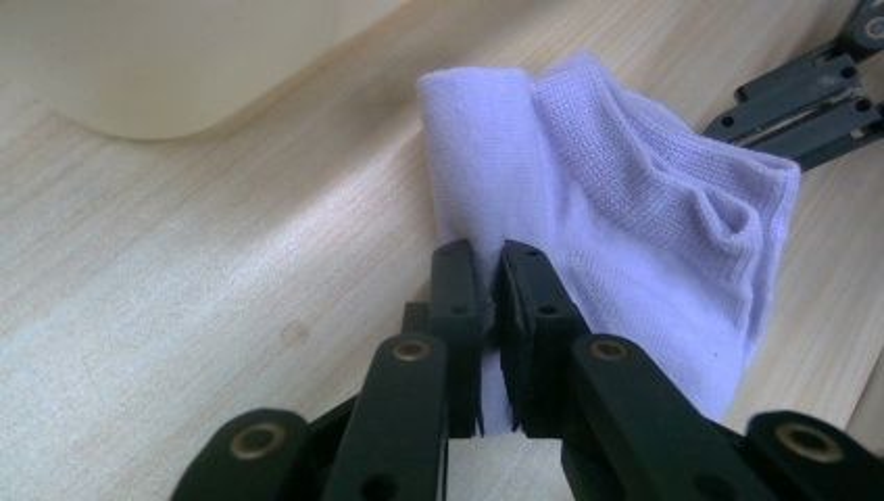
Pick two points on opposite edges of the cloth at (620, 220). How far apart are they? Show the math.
True size ≈ 9.1 cm
Endpoints: (424, 116), (770, 300)
Apparent size = sqrt((770 - 424)^2 + (300 - 116)^2) = 392 px
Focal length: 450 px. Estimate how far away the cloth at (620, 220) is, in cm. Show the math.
Depth = focal length * true size / apparent size = 450 * 9.1 / 392 = 10.4 cm
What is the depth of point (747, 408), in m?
0.14
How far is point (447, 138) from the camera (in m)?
0.09
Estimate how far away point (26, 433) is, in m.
0.09
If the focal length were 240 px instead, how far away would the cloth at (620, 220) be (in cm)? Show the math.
Depth = focal length * true size / apparent size = 240 * 9.1 / 392 = 5.6 cm
